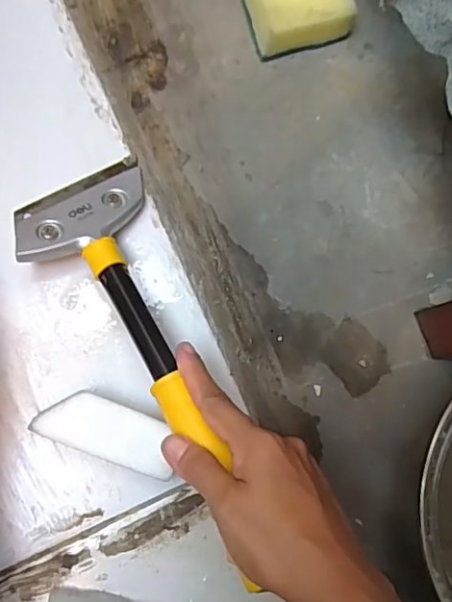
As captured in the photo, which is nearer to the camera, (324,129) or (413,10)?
(413,10)

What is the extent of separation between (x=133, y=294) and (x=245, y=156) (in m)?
0.144

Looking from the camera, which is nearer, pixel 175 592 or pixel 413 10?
pixel 413 10

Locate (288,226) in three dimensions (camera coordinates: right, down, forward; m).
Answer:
(0.046, -0.054, 0.418)

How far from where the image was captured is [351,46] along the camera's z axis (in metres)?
0.454

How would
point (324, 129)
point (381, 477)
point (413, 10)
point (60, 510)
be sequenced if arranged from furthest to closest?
1. point (324, 129)
2. point (381, 477)
3. point (60, 510)
4. point (413, 10)

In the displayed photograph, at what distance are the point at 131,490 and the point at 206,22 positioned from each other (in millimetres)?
350

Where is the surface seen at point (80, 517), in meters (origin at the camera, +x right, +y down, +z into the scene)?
(-0.100, 0.148, 0.353)

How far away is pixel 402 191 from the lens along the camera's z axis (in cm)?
43.8

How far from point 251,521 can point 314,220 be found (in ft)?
0.795

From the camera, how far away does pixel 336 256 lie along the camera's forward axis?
420 mm

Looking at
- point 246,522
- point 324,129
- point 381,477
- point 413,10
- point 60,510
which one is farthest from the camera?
point 324,129

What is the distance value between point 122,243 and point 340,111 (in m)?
0.198

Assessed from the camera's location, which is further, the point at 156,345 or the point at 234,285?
the point at 234,285

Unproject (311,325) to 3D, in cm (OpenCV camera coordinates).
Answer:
(6.3, 2.0, 40.8)

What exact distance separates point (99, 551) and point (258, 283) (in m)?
0.221

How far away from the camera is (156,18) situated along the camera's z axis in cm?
43.7

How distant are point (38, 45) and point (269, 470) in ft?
1.130

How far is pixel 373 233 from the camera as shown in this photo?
0.428 meters

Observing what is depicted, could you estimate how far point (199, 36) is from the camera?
43.9 cm

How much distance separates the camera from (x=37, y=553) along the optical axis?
0.344 meters

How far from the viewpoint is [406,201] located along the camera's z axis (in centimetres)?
43.6

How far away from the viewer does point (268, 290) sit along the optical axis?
409 millimetres
